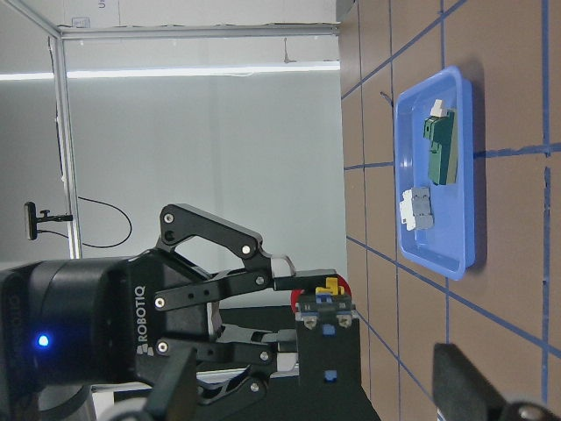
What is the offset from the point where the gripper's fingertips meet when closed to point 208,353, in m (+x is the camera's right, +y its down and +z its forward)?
(-0.054, 0.024, 0.072)

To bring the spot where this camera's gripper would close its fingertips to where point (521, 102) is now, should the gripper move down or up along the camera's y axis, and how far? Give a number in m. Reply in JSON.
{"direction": "up", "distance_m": 0.195}

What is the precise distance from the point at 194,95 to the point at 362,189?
1.56 m

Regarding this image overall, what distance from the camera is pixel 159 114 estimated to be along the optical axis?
7.952 feet

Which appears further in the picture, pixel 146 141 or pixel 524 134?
pixel 146 141

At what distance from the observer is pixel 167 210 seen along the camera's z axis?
0.774 feet

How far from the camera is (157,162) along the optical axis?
2.45 meters

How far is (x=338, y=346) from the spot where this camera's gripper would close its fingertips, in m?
0.04

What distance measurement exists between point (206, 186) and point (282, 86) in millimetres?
755

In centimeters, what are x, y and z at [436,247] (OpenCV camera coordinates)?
(28.9, 7.0, 76.5)

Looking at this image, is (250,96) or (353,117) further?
(250,96)

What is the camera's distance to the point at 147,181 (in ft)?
8.06

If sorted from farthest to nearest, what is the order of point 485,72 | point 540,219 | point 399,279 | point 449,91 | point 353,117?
point 353,117
point 399,279
point 449,91
point 485,72
point 540,219

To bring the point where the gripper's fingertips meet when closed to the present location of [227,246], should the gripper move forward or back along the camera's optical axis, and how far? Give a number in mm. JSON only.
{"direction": "forward", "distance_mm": 76}

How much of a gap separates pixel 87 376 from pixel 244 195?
2282 mm

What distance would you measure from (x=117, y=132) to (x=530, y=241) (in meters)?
2.36

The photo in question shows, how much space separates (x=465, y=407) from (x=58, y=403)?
13.57 inches

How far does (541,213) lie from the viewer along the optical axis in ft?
1.61

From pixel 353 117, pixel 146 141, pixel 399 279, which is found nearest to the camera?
pixel 399 279

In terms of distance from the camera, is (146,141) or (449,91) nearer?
(449,91)

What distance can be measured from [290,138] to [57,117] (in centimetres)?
140.3

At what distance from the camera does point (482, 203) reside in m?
0.61

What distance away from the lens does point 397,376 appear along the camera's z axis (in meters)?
1.01

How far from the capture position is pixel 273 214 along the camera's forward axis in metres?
2.50

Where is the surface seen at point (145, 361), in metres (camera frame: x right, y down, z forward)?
(-0.080, 0.088, 0.236)

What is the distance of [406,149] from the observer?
0.85 m

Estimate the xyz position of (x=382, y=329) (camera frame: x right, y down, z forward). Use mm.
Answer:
(269, 318, 1092)
